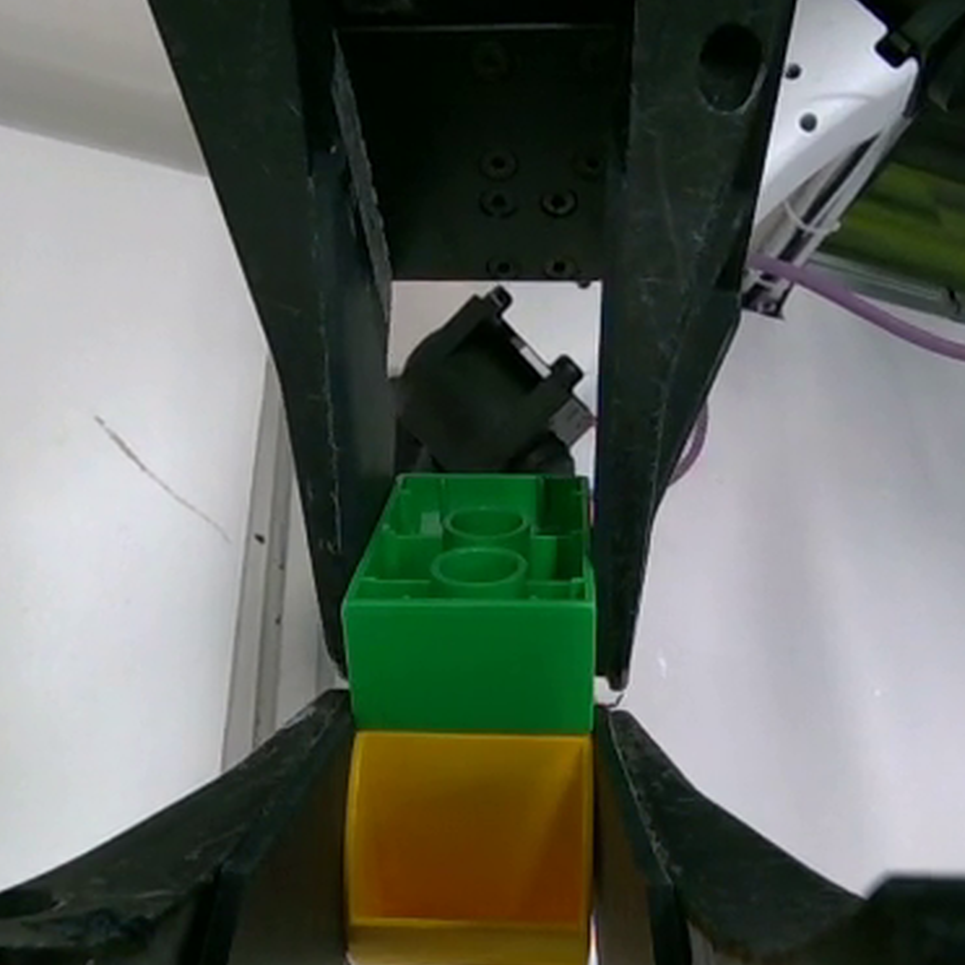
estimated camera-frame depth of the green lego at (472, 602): 12.7 centimetres
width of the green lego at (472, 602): 3.1 centimetres
